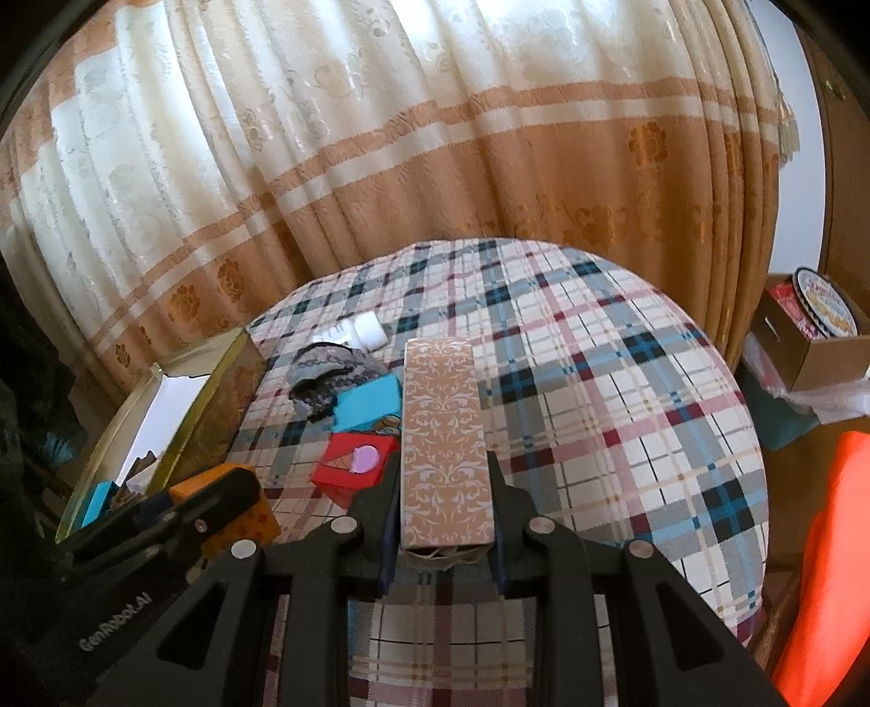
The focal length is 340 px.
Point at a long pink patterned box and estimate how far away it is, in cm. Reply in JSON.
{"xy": [445, 472], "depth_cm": 9.1}
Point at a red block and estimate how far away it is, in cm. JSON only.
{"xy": [352, 462], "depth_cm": 15.3}
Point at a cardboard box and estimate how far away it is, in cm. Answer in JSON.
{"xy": [234, 364], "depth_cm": 27.4}
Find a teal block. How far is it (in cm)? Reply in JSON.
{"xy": [360, 406], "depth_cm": 18.2}
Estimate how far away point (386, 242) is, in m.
0.463
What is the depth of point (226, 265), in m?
0.503
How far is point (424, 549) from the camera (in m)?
0.081
